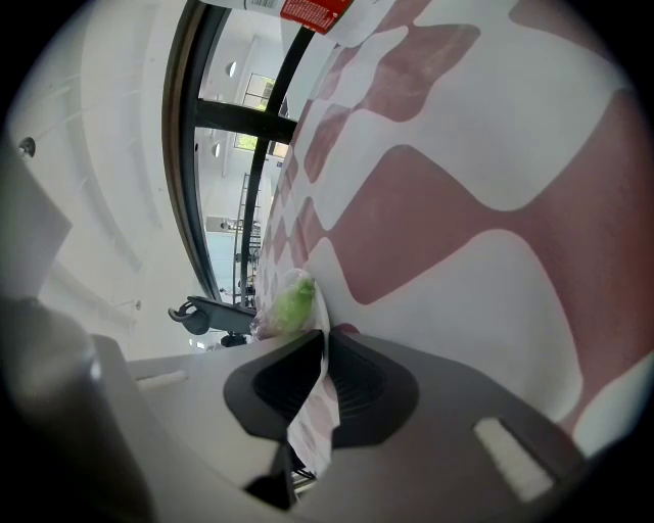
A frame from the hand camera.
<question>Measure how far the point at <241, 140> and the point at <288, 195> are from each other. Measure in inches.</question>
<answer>Around 247.2 in, point to point.</answer>
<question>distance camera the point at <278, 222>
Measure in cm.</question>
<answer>Close to 30.5 cm.</answer>
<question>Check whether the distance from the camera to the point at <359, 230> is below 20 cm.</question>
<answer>yep</answer>
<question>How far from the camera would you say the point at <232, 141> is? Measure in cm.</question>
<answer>Roughly 406.5 cm from the viewpoint.</answer>
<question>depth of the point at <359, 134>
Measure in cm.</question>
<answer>I'd say 9.8 cm.</answer>
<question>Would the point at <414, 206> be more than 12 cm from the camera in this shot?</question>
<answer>nope</answer>
